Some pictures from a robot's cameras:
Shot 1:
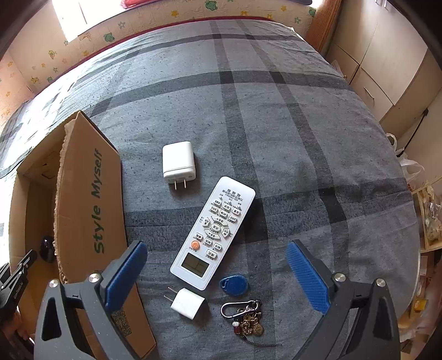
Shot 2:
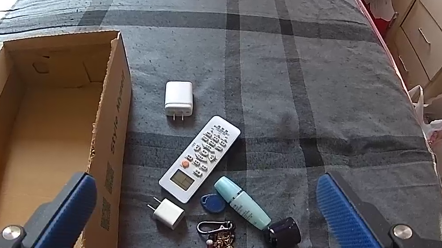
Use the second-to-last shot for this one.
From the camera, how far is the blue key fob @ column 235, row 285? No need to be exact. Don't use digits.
Seventeen centimetres.

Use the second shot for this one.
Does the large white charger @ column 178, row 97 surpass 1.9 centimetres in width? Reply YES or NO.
YES.

